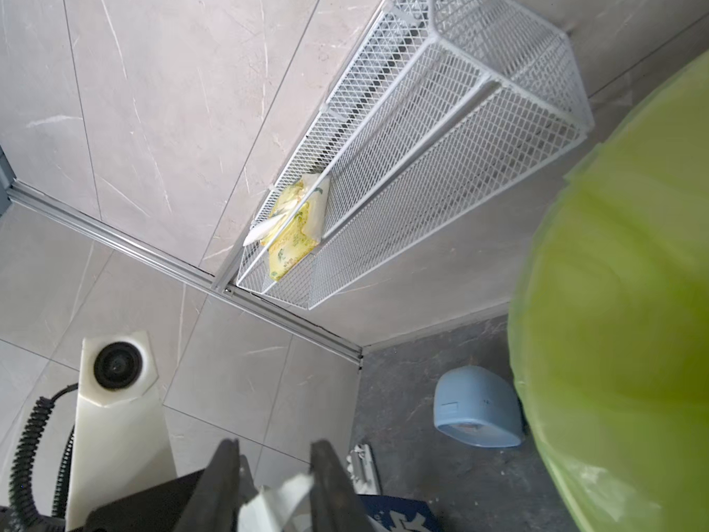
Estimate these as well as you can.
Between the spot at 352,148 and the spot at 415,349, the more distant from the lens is the spot at 415,349.
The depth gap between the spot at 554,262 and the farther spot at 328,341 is 747 mm.
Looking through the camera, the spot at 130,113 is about 439 mm away.
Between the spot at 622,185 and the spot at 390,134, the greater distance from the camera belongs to the spot at 390,134.
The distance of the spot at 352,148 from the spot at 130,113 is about 325 mm.
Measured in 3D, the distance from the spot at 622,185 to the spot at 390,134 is 159 mm.
